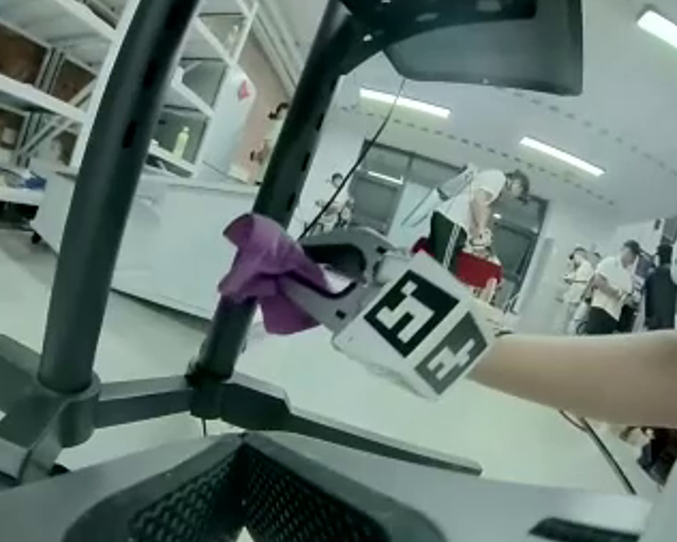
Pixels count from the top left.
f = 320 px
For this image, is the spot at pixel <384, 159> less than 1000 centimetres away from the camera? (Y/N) Y
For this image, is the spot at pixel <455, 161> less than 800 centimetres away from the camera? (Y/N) Y
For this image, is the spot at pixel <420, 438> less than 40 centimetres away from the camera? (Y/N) N
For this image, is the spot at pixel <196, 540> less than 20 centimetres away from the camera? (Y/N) Y
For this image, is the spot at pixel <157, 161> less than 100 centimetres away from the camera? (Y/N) N
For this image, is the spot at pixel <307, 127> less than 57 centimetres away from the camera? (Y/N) Y
